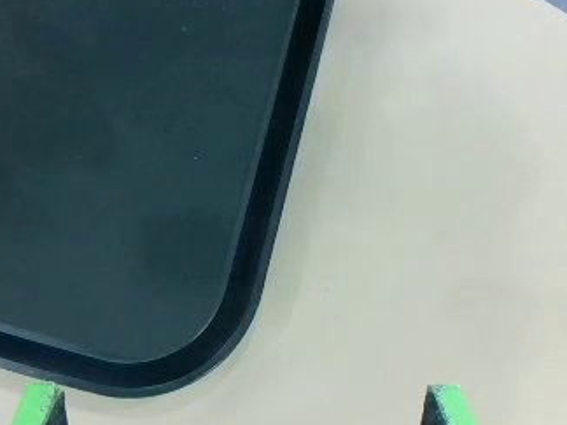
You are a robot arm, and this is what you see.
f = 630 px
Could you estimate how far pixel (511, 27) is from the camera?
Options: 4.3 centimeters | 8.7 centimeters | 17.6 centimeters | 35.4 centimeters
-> 35.4 centimeters
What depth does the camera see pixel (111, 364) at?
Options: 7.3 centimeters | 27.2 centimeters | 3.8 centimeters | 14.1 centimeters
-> 27.2 centimeters
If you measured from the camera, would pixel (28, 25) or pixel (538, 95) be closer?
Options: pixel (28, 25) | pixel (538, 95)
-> pixel (28, 25)
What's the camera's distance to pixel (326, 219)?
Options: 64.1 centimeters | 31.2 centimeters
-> 31.2 centimeters
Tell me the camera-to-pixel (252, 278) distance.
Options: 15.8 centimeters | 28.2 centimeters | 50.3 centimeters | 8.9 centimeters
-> 28.2 centimeters
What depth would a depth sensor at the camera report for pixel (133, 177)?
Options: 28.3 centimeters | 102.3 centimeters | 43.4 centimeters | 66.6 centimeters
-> 28.3 centimeters
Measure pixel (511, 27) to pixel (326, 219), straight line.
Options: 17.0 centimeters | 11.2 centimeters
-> 17.0 centimeters
